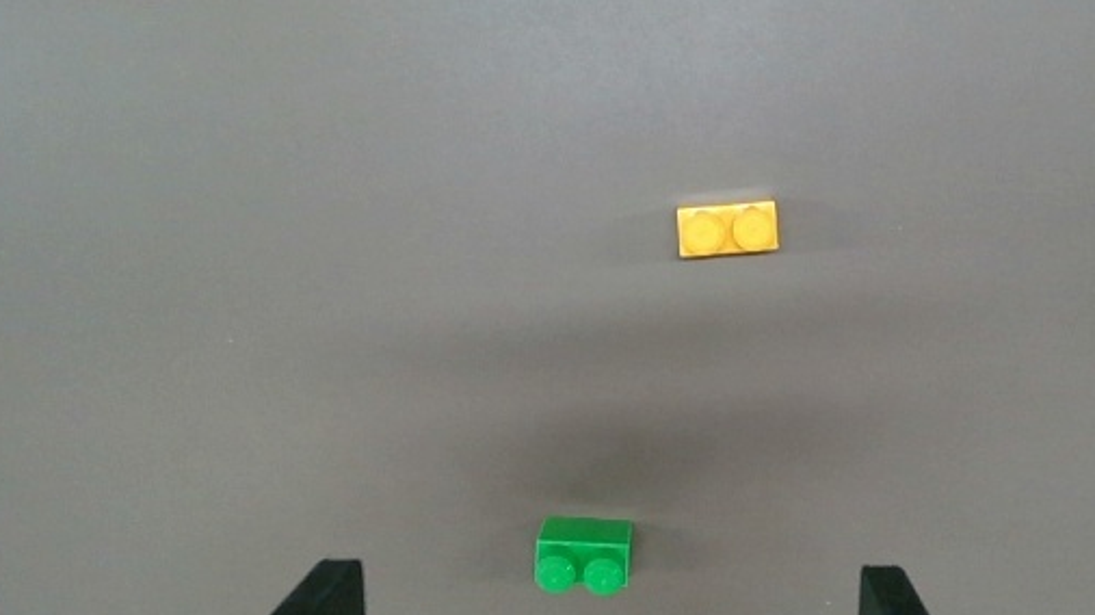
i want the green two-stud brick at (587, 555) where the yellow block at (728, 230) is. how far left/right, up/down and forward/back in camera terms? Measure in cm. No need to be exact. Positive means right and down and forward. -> (9, -22, -3)
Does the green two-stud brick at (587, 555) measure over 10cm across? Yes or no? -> no
